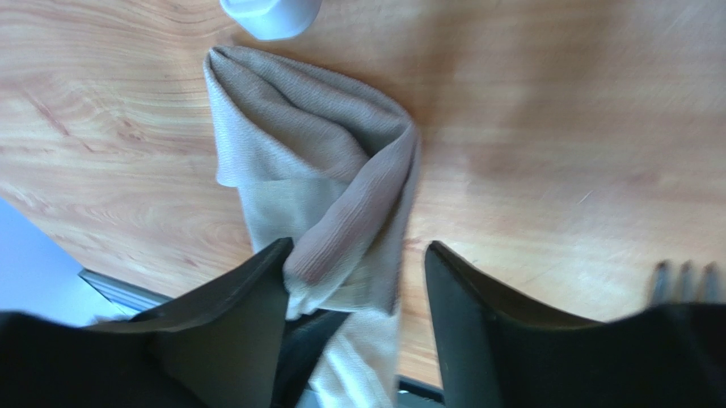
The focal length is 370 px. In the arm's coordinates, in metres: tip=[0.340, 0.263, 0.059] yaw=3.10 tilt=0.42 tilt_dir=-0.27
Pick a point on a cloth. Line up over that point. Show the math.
Cloth: pixel (316, 136)
Spot straight below the gripper: (356, 244)
Offset right in the picture ~ -0.030 m
Offset up in the picture ~ 0.028 m
Picture right, in the arm's axes = (cos(yaw), sin(yaw)) = (cos(3.10), sin(3.10)) = (-0.999, 0.042)
Picture up, in the arm's axes = (-sin(yaw), cos(yaw)) = (-0.042, -0.999)
Move = offset right * picture right + offset up * picture up = -0.030 * (-0.999, 0.042) + 0.028 * (-0.042, -0.999) = (0.029, -0.029) m
Target = tip + move = (0.340, 0.263) + (0.029, -0.029) = (0.369, 0.234) m
Distance to move = sqrt(0.029**2 + (-0.029)**2) = 0.041 m
Already lined up (within 0.02 m)? 0.041 >= 0.02, so no
